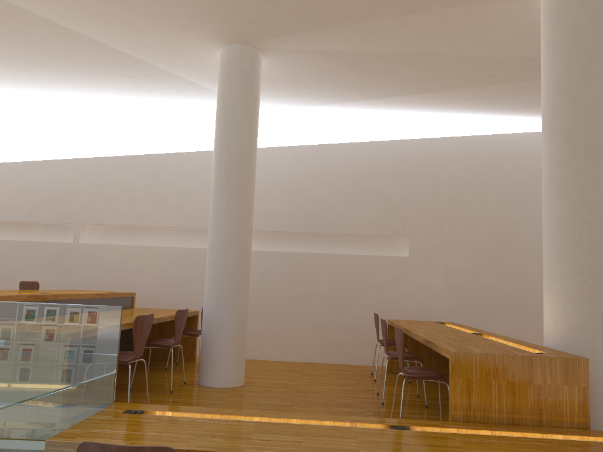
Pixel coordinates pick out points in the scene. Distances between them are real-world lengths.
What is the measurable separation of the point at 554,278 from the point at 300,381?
2.71 m

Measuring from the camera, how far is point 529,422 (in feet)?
9.48

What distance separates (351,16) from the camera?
442 cm

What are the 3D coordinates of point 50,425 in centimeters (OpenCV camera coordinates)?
(-115, 92, 240)

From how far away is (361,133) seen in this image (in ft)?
23.0

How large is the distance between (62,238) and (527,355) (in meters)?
6.20

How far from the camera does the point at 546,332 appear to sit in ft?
11.7

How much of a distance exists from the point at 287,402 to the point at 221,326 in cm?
97

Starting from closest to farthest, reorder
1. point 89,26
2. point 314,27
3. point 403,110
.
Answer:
point 314,27, point 89,26, point 403,110

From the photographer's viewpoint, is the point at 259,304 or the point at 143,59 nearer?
the point at 143,59

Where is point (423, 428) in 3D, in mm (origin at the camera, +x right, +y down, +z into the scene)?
(645, 1071, 2757)

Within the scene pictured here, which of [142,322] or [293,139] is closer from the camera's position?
[142,322]

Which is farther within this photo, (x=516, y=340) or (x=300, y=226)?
(x=300, y=226)

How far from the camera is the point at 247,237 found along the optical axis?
4.98 meters

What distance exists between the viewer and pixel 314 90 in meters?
6.14

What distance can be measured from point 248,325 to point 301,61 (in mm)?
3291

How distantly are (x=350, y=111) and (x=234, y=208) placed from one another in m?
2.62

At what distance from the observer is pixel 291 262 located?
6721 mm

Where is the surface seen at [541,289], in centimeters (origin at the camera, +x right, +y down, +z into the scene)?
(300, 80, 652)

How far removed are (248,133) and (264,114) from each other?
212cm

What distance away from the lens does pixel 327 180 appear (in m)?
6.82

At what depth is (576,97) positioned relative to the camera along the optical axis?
3.54 m

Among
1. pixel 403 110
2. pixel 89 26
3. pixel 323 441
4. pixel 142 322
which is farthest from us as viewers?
pixel 403 110
